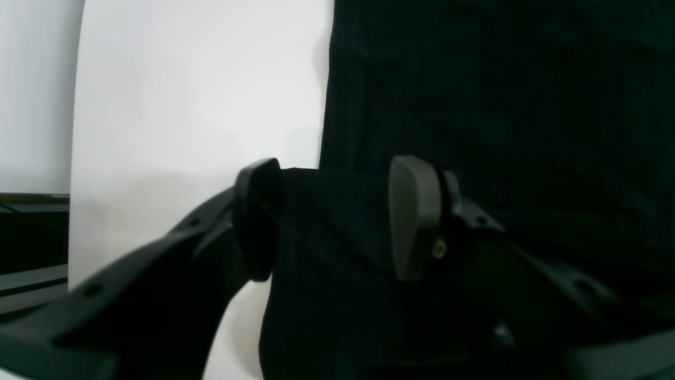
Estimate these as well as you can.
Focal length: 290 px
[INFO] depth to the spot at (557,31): 6.1 in
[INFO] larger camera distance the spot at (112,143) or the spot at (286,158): the spot at (112,143)
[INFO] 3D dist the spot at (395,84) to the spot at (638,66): 4.9 in
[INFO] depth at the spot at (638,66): 5.7 in
